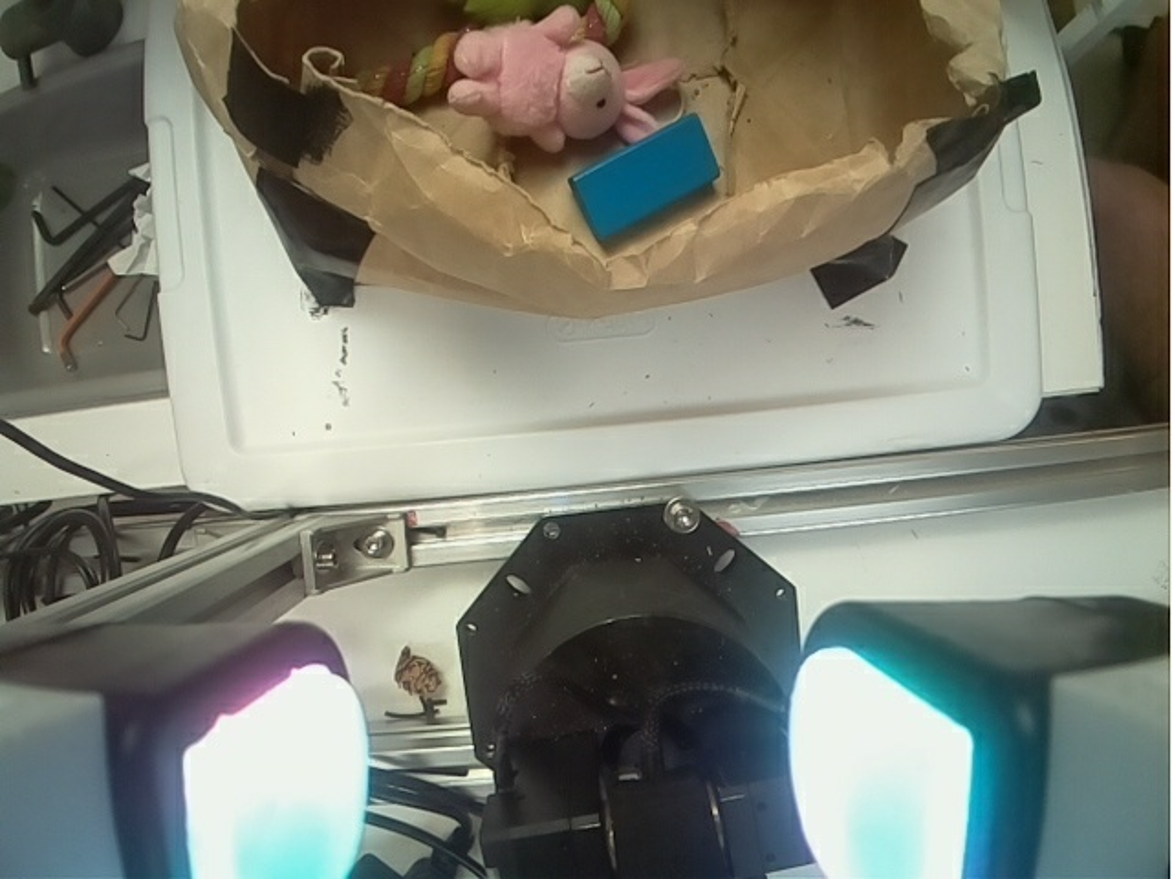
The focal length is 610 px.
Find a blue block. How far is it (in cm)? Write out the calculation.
Position in the image: (643, 180)
Endpoints: (582, 213), (709, 144)
Span in pixels = √((709 − 582)² + (213 − 144)²) = 145 px
Actual span ≈ 6.6 cm
Distance from the camera = focal length × actual span / span in pixels = 610 × 6.6 / 145 = 27.8 cm
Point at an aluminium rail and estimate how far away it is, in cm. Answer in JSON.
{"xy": [771, 499], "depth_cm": 29.6}
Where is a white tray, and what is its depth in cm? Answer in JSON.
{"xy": [605, 396], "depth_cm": 29.9}
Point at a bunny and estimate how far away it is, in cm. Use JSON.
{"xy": [552, 81], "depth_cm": 24.7}
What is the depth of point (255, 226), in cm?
30.5
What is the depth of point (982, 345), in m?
0.288
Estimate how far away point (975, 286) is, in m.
0.288
